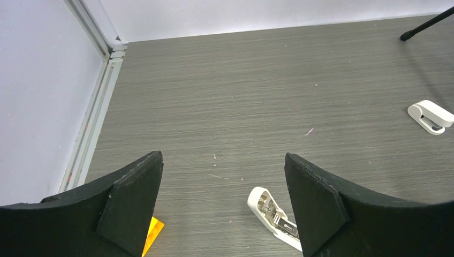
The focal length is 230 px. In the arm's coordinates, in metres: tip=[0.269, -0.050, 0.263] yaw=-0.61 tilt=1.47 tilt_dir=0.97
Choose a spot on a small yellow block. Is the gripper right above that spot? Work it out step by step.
Small yellow block: at (156, 225)
Where the gripper would land: (237, 232)
Offset right in the picture ≈ -0.123 m
Offset up in the picture ≈ 0.009 m
Picture right, in the arm's axes = (cos(yaw), sin(yaw)) = (cos(-0.61), sin(-0.61)) = (0.820, -0.573)
Picture up, in the arm's axes = (-sin(yaw), cos(yaw)) = (0.573, 0.820)
Move = offset right × picture right + offset up × picture up = -0.123 × (0.820, -0.573) + 0.009 × (0.573, 0.820) = (-0.096, 0.078) m
Goal = tip + move = (0.269, -0.050) + (-0.096, 0.078) = (0.173, 0.028) m
Distance to move = √((-0.096)² + 0.078²) = 0.124 m
Lined up (within 0.02 m)? 0.124 ≥ 0.02, so no
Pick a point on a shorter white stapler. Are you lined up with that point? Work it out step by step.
Shorter white stapler: at (432, 117)
Where the gripper would land: (237, 232)
Offset right in the picture ≈ 0.348 m
Offset up in the picture ≈ 0.175 m
Picture right, in the arm's axes = (cos(yaw), sin(yaw)) = (cos(-0.61), sin(-0.61)) = (0.820, -0.573)
Picture up, in the arm's axes = (-sin(yaw), cos(yaw)) = (0.573, 0.820)
Move = offset right × picture right + offset up × picture up = 0.348 × (0.820, -0.573) + 0.175 × (0.573, 0.820) = (0.386, -0.056) m
Goal = tip + move = (0.269, -0.050) + (0.386, -0.056) = (0.655, -0.106) m
Distance to move = √(0.386² + (-0.056)²) = 0.390 m
Lined up (within 0.02 m)? 0.390 ≥ 0.02, so no
